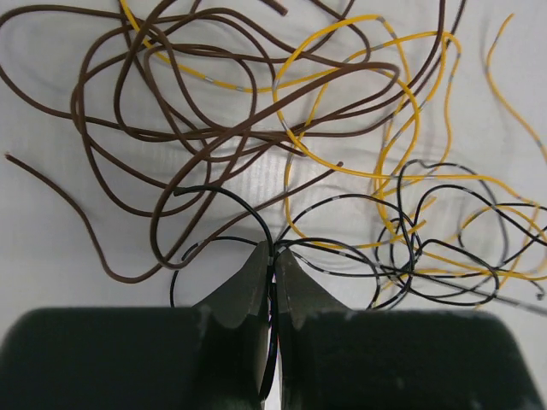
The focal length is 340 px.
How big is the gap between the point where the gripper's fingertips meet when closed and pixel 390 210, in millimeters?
65

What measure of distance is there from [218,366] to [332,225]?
0.129m

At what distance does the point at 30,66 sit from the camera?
0.116 meters

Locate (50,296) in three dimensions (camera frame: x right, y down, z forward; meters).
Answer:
(-0.090, 0.035, 0.133)

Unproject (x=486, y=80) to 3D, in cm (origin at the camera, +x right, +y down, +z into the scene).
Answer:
(10.9, -6.7, 17.0)

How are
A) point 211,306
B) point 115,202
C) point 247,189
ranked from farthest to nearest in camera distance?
point 247,189, point 115,202, point 211,306

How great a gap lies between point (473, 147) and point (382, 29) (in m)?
0.080

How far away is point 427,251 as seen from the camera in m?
0.182

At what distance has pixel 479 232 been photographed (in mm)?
190

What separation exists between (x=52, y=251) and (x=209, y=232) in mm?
61

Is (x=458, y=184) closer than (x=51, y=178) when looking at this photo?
No

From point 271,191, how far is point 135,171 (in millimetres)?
57

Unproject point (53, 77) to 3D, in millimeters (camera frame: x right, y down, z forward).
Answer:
(-79, -48, 119)

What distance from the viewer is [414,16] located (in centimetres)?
15.2

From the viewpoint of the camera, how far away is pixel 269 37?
12.9 centimetres

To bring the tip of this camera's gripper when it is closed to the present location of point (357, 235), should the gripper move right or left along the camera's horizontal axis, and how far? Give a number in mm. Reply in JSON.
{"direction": "right", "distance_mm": 43}

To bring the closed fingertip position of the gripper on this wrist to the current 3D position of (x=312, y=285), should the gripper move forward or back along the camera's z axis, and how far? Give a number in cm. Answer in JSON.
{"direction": "back", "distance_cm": 5.5}

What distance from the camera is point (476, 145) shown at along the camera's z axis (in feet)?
0.580

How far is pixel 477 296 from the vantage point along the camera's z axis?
200mm

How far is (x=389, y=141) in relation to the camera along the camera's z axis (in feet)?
0.530

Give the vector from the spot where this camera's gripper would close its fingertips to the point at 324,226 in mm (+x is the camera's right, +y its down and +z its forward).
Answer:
(25, -9, 12)

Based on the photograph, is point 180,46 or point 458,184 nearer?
point 180,46

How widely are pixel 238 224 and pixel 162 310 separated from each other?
0.113 meters

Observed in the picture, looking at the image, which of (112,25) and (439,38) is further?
(439,38)

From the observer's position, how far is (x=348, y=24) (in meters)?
0.141

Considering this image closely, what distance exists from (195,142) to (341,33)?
0.258 ft

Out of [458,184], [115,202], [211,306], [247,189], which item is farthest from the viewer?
[458,184]
